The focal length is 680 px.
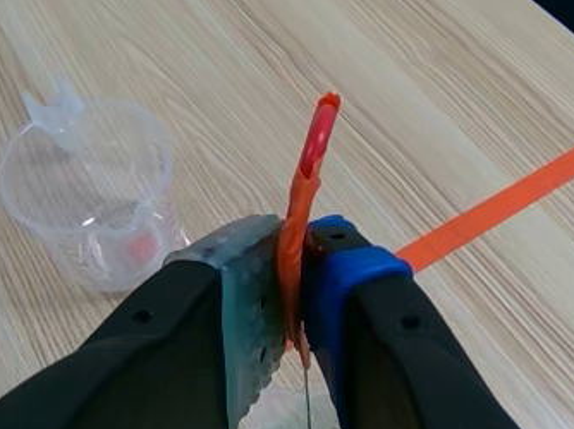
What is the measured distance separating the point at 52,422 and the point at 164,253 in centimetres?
36.4

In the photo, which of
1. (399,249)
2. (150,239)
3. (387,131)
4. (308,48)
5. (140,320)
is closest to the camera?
(140,320)

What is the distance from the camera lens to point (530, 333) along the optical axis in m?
0.400

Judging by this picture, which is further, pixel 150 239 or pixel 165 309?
pixel 150 239

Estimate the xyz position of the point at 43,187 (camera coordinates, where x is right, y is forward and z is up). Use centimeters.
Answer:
(-16.3, 47.2, 1.8)

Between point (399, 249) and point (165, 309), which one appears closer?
point (165, 309)

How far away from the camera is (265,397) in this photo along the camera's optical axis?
385 millimetres

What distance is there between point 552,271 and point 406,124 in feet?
0.504

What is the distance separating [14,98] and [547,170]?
0.397m

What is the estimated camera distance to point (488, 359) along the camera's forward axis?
392 mm

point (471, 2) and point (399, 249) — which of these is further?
point (471, 2)

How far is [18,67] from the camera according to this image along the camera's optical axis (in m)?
0.544

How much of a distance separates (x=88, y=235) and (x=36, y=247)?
114 mm

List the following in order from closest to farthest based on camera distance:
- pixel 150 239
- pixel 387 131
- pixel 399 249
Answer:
pixel 150 239
pixel 399 249
pixel 387 131

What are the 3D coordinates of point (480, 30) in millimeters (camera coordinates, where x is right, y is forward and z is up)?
(162, 552, 155)

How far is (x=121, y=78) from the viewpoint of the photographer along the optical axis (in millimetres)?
534

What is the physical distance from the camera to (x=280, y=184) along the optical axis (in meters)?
0.471

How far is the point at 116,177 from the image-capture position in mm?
480

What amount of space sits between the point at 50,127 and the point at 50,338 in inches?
4.91

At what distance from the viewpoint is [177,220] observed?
458mm

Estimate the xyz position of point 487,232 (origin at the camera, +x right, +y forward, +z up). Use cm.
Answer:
(13.5, 44.3, -1.2)

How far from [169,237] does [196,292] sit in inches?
13.23

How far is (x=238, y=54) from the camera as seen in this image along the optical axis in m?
0.545
